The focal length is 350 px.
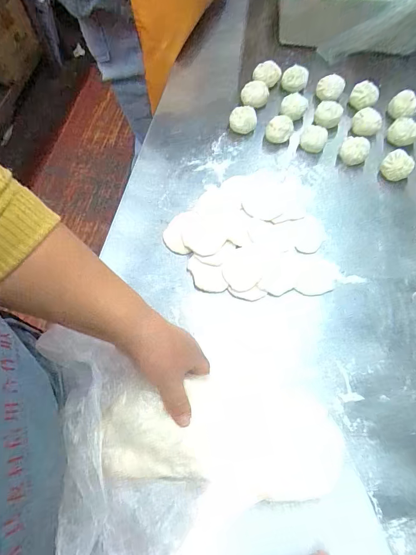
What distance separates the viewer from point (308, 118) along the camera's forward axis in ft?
1.773

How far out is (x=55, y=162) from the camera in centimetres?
148.1

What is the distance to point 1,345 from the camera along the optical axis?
22.1cm

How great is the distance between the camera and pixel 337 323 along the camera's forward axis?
440mm

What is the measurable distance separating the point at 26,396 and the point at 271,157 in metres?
0.448

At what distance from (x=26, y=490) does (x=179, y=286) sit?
287mm

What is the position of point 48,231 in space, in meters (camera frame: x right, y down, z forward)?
(-0.128, -0.037, 0.285)

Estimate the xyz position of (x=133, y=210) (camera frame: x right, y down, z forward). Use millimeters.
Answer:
(-105, -95, 503)

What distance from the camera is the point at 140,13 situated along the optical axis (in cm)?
54.5

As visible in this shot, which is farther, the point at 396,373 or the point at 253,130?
the point at 253,130

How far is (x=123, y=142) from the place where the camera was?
1.506m

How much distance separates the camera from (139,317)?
1.044 ft

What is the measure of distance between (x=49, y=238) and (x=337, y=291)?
0.343 metres

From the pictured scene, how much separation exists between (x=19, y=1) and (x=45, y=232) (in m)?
1.497

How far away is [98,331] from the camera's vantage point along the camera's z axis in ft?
1.052

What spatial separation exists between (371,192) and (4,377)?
49.7cm

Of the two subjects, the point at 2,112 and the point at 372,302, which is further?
the point at 2,112

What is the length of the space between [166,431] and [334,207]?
365 mm

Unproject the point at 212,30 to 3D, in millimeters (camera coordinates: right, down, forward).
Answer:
(8, -434, 624)

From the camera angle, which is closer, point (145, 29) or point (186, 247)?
point (186, 247)

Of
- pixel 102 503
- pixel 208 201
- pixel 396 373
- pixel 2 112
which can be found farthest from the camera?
pixel 2 112

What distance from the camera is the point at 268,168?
0.522 metres

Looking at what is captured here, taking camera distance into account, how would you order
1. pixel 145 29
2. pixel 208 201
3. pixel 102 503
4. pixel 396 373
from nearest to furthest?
pixel 102 503, pixel 396 373, pixel 208 201, pixel 145 29
